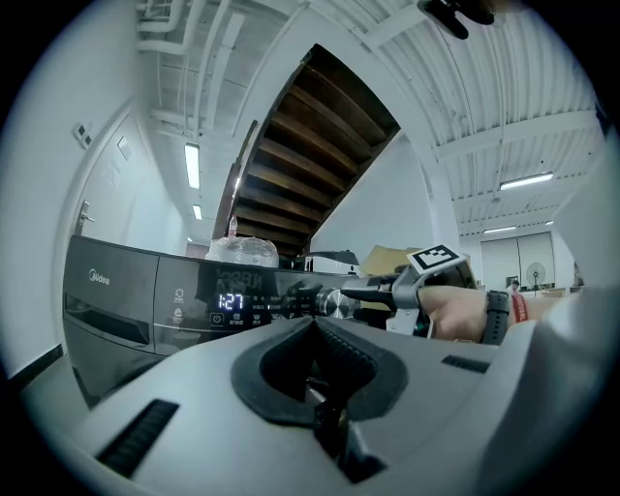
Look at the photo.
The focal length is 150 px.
For this image, is the lit display at (230, 301) less than 0.09 metres away from the camera?
=> No.
Does the spot at pixel (272, 199) or the spot at pixel (231, 249) sit farther from the camera?
=> The spot at pixel (272, 199).
Distance of the spot at pixel (225, 200) from the lens?
=> 1.69 metres.
What's the depth of the spot at pixel (255, 170) in this frame?
=> 1.33 metres.
What is the depth value of the spot at pixel (441, 187)?
=> 1.65 metres.
Depth-wise, which is further back, the spot at pixel (237, 210) or the spot at pixel (261, 322)?
=> The spot at pixel (237, 210).
What distance separates the lit display at (230, 301) from the spot at pixel (272, 199)?
=> 1.67 metres.
Using depth, how far is the spot at pixel (255, 170) from the spot at pixel (231, 249)?
=> 0.87 metres.
